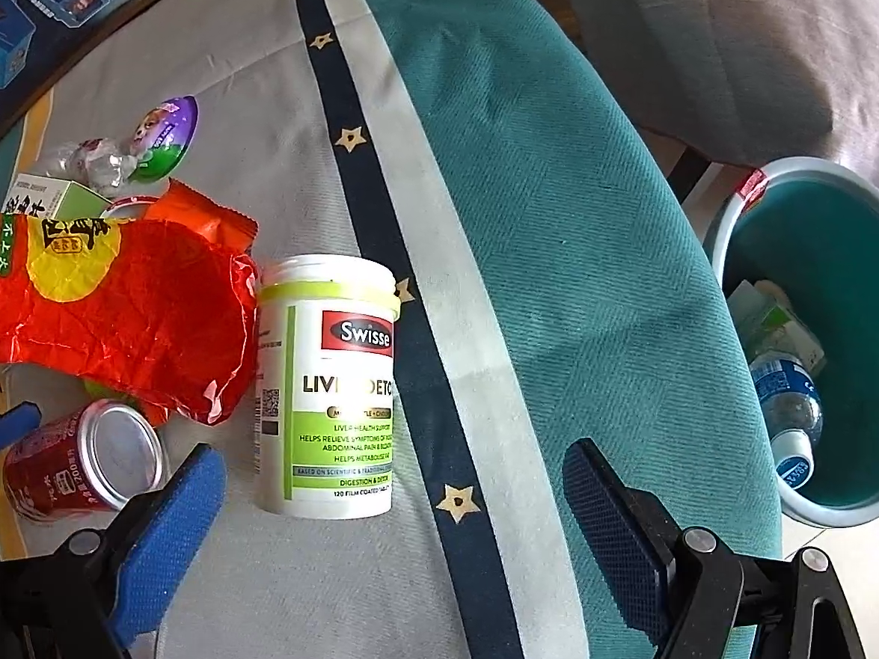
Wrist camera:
> which one is more distant the red foil bag or the white supplement jar
the red foil bag
> Tell me the width of the white supplement jar in the real world. A rough figure will do. Say it as you would aloud.
five centimetres
> Tell me how far into the scene the red can sits, measured from the camera. A rough figure will do. Say it as you would aloud.
sixteen centimetres
